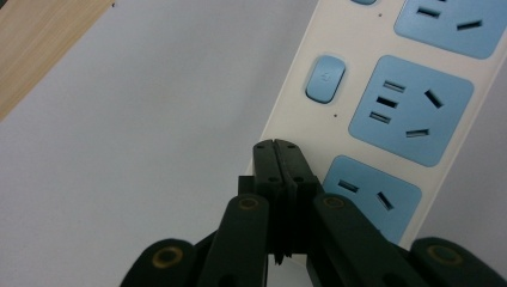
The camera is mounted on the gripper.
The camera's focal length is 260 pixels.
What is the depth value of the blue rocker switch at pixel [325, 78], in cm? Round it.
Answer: about 10cm
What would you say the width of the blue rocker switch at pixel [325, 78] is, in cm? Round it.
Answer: about 1cm
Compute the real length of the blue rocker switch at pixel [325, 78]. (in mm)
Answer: about 18mm
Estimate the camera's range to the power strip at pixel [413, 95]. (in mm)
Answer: about 96mm
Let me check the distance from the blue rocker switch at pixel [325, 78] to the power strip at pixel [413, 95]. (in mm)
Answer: about 33mm
